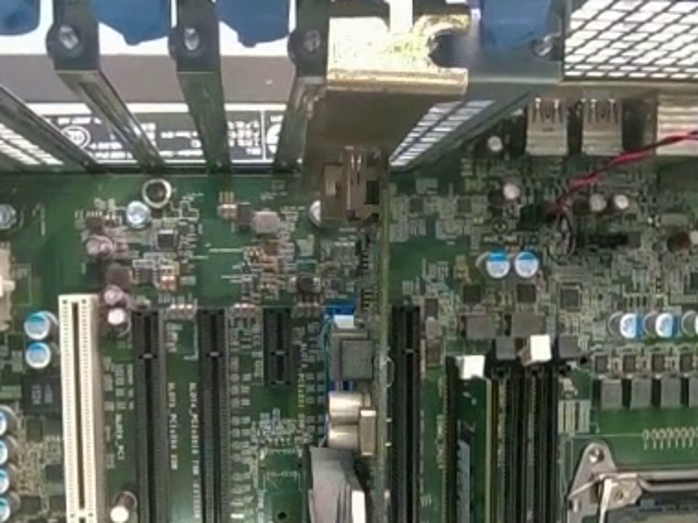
The estimated depth of pixel (500, 6) from the camera is 12.0 centimeters.
Measured from the camera, pixel (450, 505) is 23.7 centimeters away.
Between pixel (166, 10) and the motherboard at (253, 249), the lens is nearest to pixel (166, 10).
Seen from the camera, pixel (264, 428) lies at a depth of 23.2 centimeters.
The camera depth at pixel (641, 426) is 24.9 centimeters.
Measured in 3D, the distance from pixel (450, 505) to the motherboard at (253, 249) is 10.7 centimeters.
